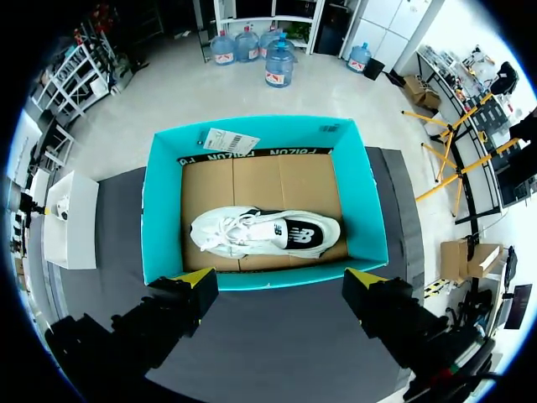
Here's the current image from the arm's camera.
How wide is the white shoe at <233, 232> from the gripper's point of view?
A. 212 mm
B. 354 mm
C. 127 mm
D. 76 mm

D

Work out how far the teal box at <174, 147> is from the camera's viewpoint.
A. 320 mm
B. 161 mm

A

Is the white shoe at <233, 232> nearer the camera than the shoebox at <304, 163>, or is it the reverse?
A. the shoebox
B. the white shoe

B

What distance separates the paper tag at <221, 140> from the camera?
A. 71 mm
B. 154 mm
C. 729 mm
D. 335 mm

D

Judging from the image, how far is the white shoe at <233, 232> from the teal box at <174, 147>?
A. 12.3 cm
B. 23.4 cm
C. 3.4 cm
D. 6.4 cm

B

